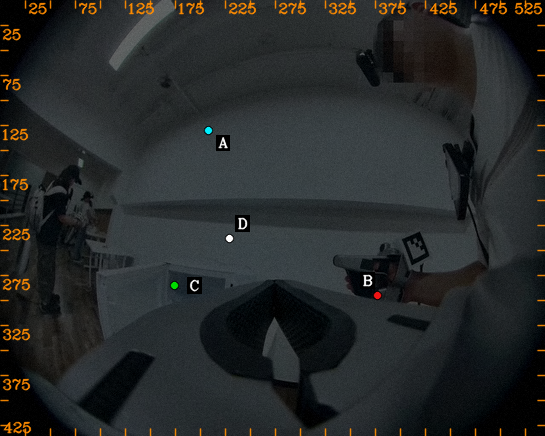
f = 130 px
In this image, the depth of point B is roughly 7.3 inches.
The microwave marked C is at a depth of 24.0 inches.
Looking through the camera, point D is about 40.0 inches away.
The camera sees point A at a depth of 51.6 inches.
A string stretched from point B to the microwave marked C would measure 36.9 inches.
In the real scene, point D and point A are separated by 53.5 inches, point to point.
